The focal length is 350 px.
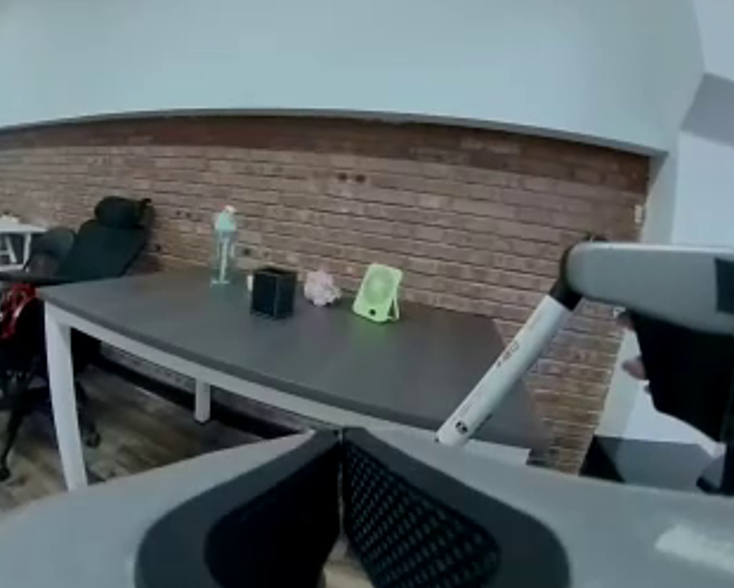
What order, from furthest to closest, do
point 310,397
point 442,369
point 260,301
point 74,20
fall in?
point 74,20
point 260,301
point 442,369
point 310,397

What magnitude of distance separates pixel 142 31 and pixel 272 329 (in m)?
1.716

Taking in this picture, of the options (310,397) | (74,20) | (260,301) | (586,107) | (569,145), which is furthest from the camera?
(74,20)

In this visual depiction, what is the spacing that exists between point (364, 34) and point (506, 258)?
99.6 centimetres

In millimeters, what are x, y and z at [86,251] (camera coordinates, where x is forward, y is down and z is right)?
(1427, -179, -1351)

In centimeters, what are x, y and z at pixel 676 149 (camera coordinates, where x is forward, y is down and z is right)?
(95.2, -46.6, 107.4)

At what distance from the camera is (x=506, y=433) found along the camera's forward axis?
0.544 m

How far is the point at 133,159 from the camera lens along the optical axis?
5.208 ft

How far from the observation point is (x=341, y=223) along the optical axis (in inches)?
54.91

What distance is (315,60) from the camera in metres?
1.175

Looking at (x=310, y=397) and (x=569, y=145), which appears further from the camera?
(x=569, y=145)

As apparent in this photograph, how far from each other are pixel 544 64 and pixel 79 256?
214.1 centimetres

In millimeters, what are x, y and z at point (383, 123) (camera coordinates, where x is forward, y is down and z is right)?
(1297, -665, 69)

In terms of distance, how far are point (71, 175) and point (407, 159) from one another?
202.5 centimetres

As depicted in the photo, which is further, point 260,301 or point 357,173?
point 357,173

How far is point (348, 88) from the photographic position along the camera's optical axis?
1168mm

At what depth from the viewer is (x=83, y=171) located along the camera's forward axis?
1686 mm

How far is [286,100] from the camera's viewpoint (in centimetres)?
122.4

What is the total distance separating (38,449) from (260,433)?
3.266ft

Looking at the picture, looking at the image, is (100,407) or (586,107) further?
(100,407)

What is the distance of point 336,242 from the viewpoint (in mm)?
1410

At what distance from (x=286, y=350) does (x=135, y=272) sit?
142.3 cm

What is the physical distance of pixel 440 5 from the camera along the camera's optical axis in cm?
104.5
